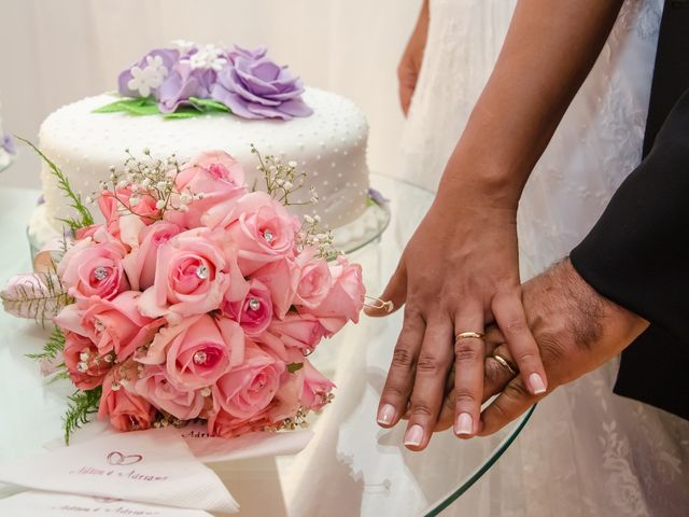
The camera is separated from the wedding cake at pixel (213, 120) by 96.1 centimeters.
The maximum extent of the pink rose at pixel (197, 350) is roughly 6.3 centimeters.
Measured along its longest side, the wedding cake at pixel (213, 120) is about 28.0 centimeters.
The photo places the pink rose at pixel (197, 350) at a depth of 65.6 centimeters.
